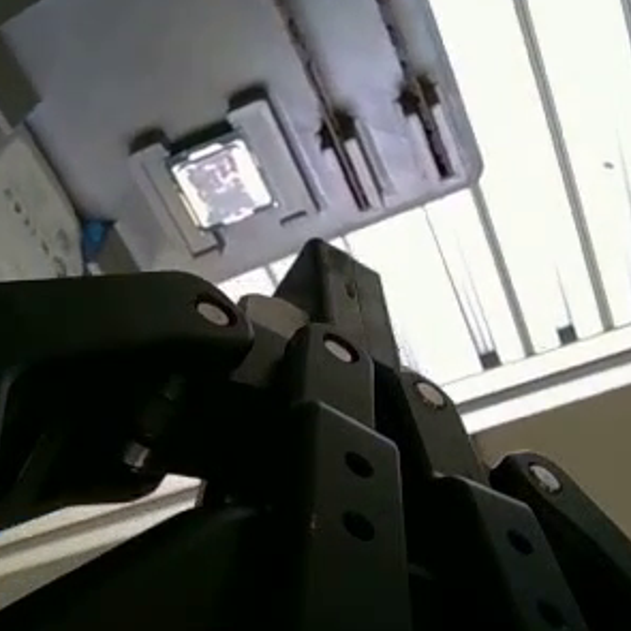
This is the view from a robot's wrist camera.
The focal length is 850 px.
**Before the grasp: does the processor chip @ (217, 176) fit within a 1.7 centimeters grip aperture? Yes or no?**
no

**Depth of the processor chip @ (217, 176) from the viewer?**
0.352 meters or so.

